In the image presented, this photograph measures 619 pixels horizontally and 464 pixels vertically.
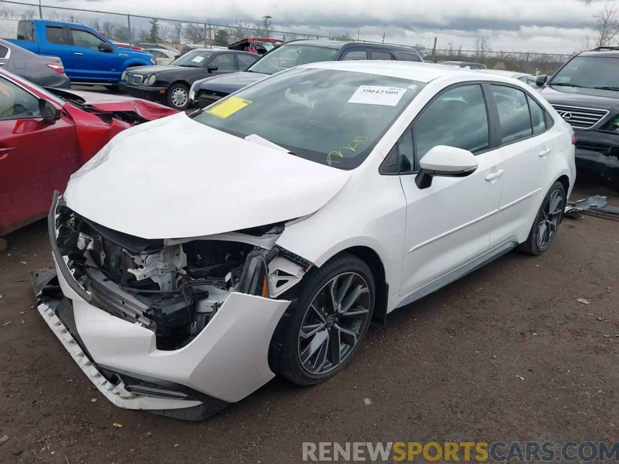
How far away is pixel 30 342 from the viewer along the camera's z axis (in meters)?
3.10

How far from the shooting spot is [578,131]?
712cm

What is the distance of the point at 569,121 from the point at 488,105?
4289 millimetres

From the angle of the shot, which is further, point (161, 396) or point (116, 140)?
point (116, 140)

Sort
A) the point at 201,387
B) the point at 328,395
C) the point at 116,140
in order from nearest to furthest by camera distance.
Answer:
the point at 201,387
the point at 328,395
the point at 116,140

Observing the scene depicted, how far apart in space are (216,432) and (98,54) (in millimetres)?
13431

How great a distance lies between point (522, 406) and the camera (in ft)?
9.46

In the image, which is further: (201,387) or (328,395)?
(328,395)

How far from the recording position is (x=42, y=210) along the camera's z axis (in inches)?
168

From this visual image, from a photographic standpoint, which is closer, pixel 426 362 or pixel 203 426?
pixel 203 426

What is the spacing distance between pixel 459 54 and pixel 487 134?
2916 cm

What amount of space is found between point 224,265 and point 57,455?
3.78 feet

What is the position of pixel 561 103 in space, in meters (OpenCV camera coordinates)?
(3.69, -1.89, 7.42)

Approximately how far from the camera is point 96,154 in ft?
11.1

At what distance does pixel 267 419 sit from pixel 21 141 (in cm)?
302

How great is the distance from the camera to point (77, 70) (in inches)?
526

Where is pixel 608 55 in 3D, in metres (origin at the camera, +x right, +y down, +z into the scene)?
(4.85, -2.87, 8.21)

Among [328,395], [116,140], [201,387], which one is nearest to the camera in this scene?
[201,387]

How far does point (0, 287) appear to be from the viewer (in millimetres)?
3733

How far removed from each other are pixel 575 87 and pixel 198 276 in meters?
7.74

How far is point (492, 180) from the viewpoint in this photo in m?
3.66

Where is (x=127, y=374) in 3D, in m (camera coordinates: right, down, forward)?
(-0.85, 0.67, 2.37)

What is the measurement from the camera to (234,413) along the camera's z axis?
2.66 m
